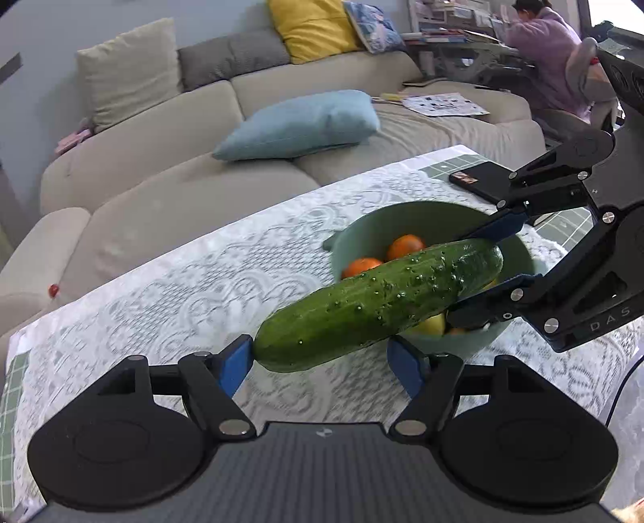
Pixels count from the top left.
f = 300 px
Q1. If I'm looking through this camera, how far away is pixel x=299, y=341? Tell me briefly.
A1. Looks like 13.9 cm.

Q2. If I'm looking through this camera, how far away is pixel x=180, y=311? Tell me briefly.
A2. Looks like 38.0 cm.

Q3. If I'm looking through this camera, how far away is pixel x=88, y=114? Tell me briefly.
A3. Looks like 86.7 cm.

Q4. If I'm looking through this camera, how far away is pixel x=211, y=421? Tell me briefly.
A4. Looks like 6.0 cm.

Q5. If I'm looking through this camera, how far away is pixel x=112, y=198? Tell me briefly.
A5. Looks like 96.7 cm.

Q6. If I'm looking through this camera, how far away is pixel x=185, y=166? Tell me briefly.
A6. Looks like 88.0 cm.

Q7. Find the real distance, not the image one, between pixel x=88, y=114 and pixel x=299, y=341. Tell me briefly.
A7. Roughly 142.2 cm in a straight line.

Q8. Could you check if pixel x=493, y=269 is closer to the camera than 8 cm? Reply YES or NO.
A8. NO

